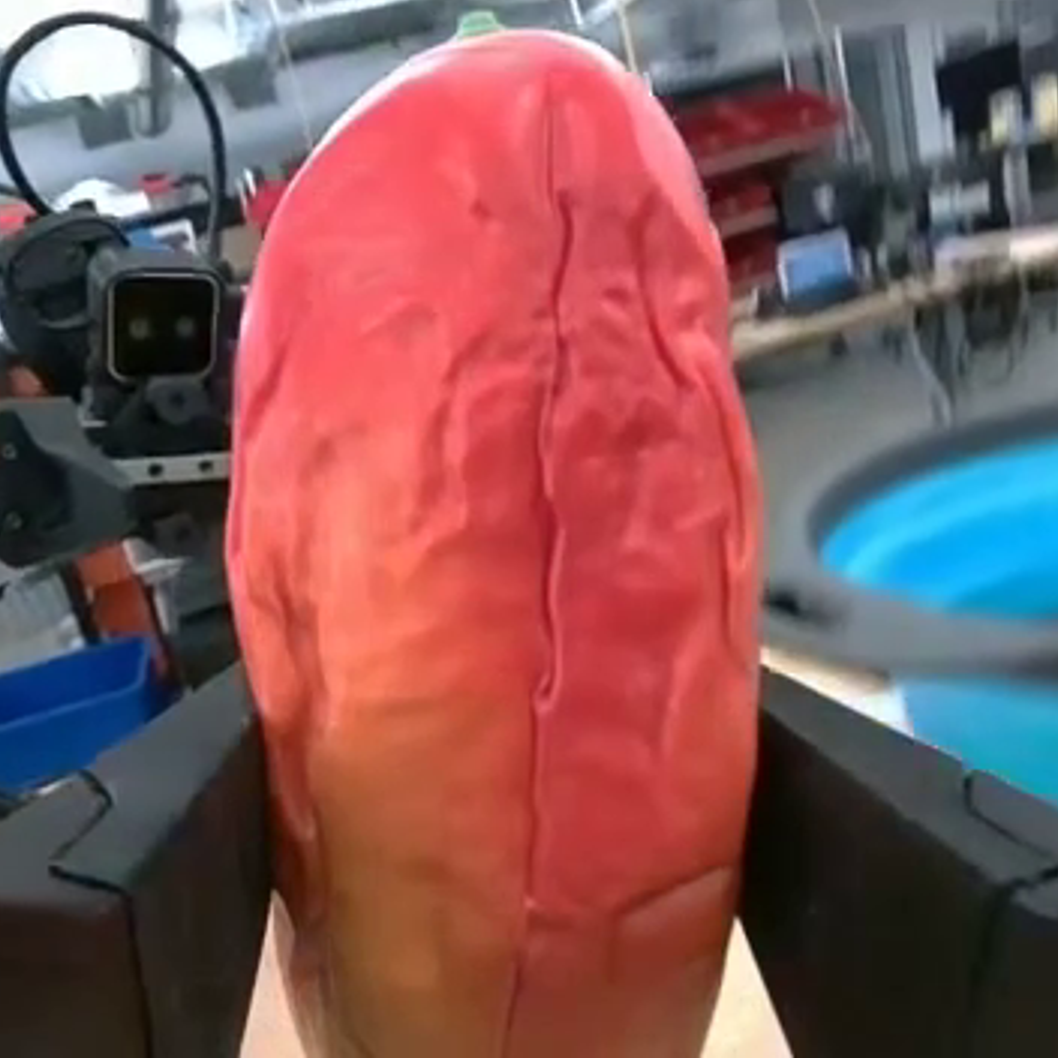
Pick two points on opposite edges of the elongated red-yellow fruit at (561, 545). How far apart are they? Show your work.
Real size ≈ 4.6 cm
Endpoints: (229, 545), (758, 545)
Size in pixels = 758 - 229 = 529 px
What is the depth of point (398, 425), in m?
0.08
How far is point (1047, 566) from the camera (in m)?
0.33
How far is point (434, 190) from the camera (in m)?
0.07
